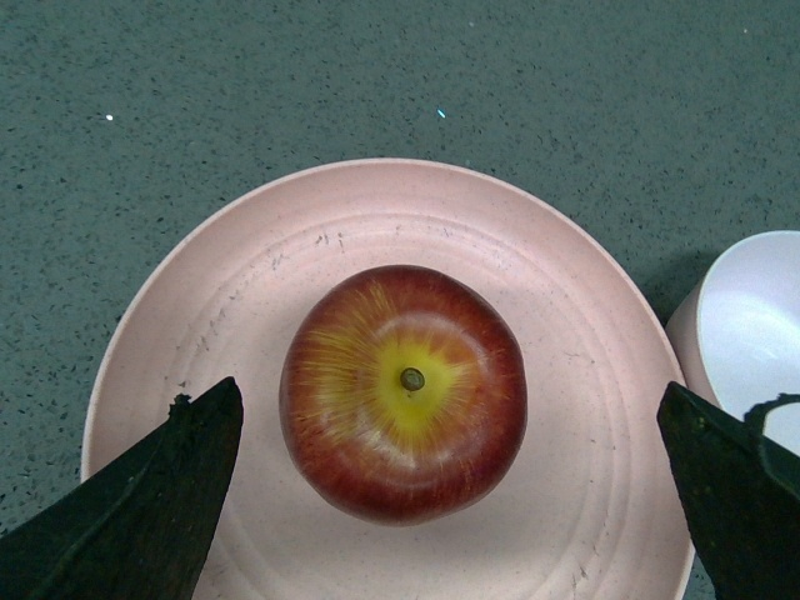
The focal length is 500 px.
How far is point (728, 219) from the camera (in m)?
0.281
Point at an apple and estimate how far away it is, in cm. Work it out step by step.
Position in the image: (404, 403)
Opposite edges: (403, 265), (403, 524)
Apparent size = 524 - 265 = 259 px
Real size ≈ 7.4 cm
Depth = focal length × real size / apparent size = 500 × 7.4 / 259 = 14.3 cm
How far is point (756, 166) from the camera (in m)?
0.302
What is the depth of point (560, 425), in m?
0.213
